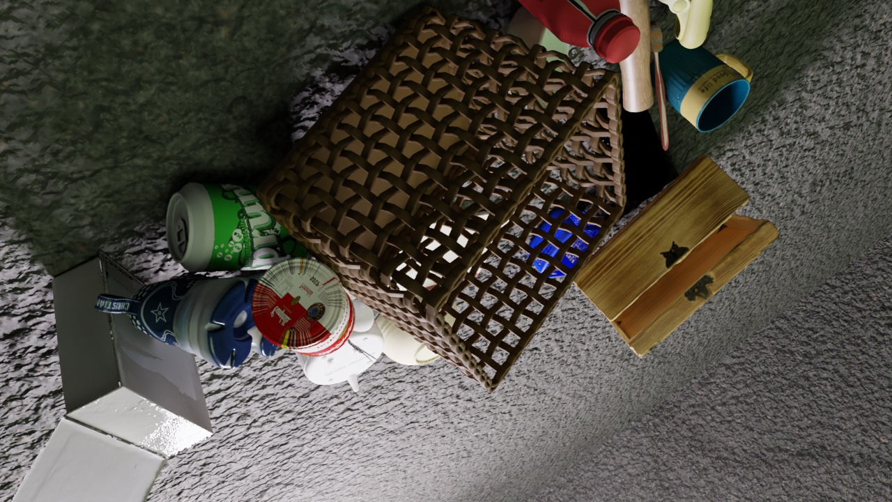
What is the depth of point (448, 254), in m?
0.93
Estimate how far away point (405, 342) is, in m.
0.99
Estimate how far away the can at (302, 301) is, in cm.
64.9
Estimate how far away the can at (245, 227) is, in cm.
65.7
